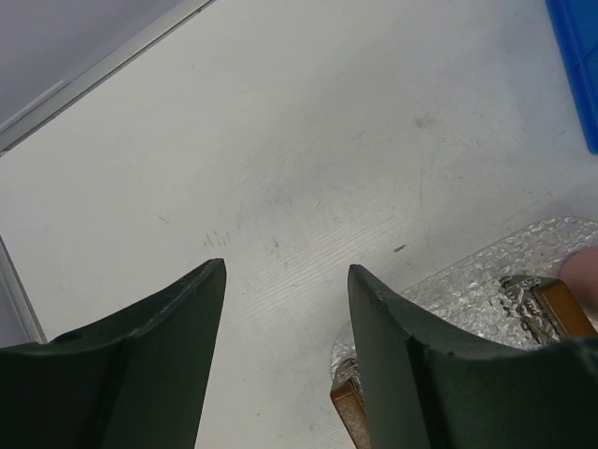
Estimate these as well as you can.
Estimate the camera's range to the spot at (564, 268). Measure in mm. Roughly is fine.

Estimated at 312 millimetres.

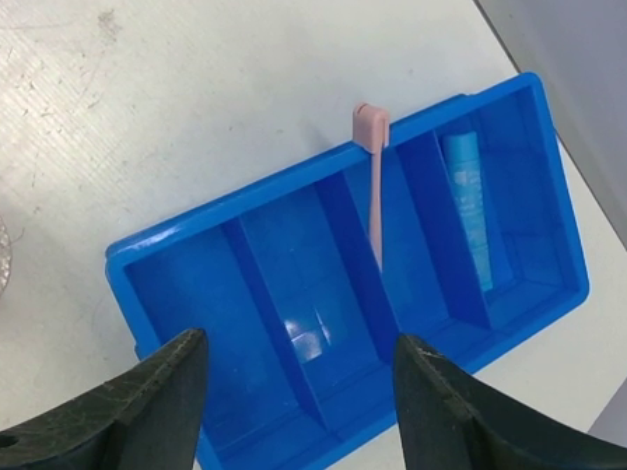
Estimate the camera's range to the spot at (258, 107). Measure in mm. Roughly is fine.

Estimated at 428 millimetres.

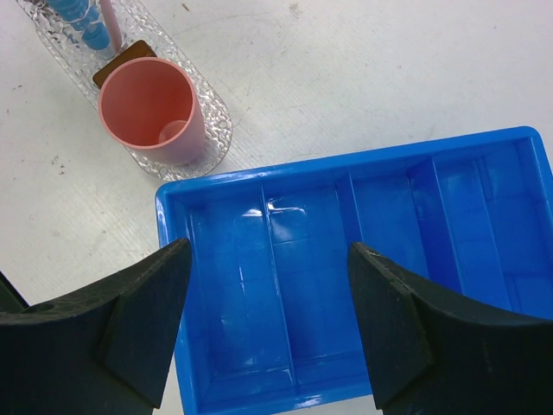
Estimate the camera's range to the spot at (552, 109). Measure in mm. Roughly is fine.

Estimated at 397 millimetres.

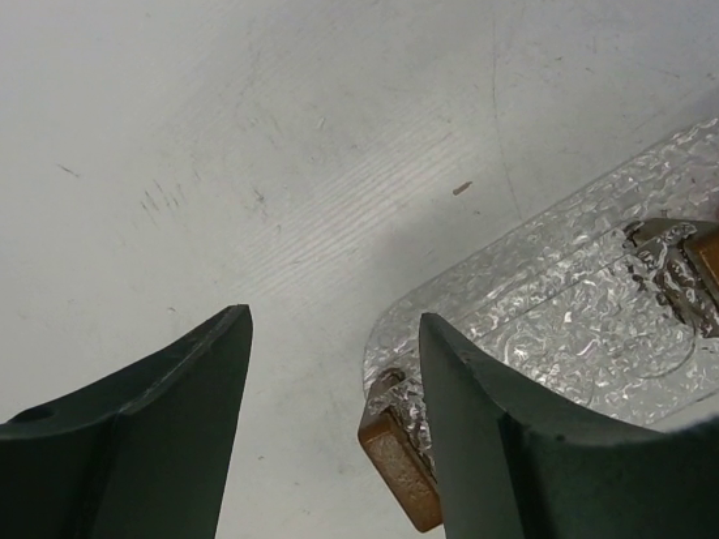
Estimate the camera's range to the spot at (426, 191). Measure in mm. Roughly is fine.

Estimated at 309 millimetres.

